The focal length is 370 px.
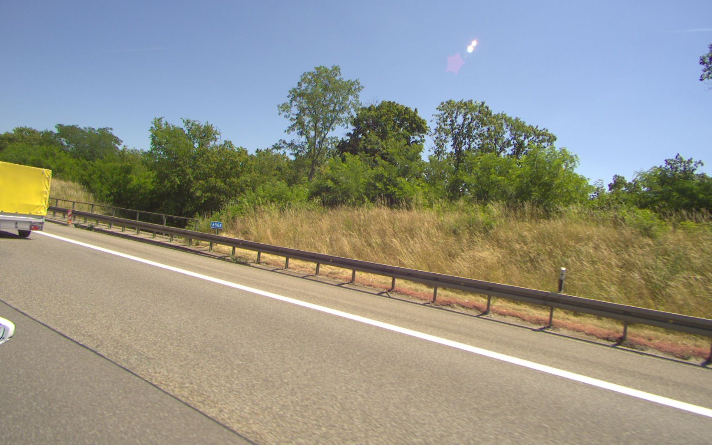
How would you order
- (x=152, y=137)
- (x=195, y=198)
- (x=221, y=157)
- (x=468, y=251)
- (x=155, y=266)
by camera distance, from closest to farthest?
1. (x=155, y=266)
2. (x=468, y=251)
3. (x=195, y=198)
4. (x=152, y=137)
5. (x=221, y=157)

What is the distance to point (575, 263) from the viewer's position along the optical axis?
10634 millimetres

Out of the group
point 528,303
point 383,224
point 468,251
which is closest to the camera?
point 528,303

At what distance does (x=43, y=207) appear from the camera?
1097 centimetres

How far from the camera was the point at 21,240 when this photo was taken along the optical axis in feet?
37.7

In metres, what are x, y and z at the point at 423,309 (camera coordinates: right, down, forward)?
(1.57, 1.76, 8.73)

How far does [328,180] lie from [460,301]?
36.5ft

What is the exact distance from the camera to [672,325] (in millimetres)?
6938

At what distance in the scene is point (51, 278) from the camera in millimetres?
6842

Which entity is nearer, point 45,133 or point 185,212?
point 185,212

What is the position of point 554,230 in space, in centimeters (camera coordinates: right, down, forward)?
(659, -6, 1227)

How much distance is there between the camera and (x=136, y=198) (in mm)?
34162

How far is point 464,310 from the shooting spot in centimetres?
900

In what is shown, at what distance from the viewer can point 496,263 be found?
1094 cm

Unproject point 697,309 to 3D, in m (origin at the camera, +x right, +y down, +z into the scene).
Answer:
(7.77, 1.68, 8.36)

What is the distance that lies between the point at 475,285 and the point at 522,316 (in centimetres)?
128

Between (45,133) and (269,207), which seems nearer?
(269,207)

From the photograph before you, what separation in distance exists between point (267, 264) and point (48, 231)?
21.6 feet

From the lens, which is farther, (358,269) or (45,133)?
(45,133)

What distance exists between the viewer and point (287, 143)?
1182 inches

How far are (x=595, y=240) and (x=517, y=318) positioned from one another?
16.8ft

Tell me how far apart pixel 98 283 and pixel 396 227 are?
10099 mm

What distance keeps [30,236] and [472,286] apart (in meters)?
13.6
